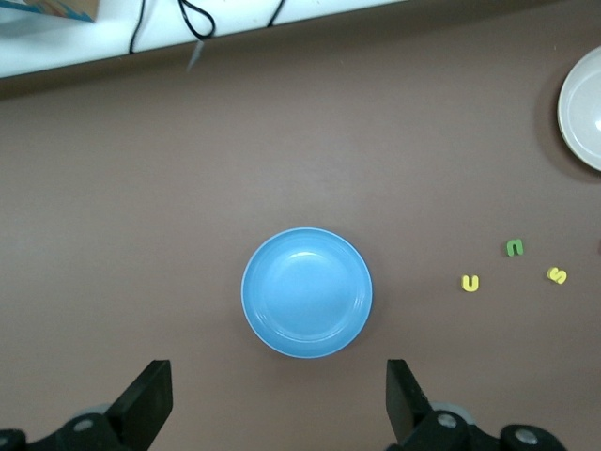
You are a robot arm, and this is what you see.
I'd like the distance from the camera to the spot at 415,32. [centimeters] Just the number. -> 56.9
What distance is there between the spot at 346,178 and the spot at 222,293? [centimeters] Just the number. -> 26.9
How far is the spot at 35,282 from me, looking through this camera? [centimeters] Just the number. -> 59.4
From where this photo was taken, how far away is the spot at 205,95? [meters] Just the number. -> 0.583
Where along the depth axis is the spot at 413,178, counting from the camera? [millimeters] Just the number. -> 567
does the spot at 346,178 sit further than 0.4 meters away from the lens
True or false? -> true
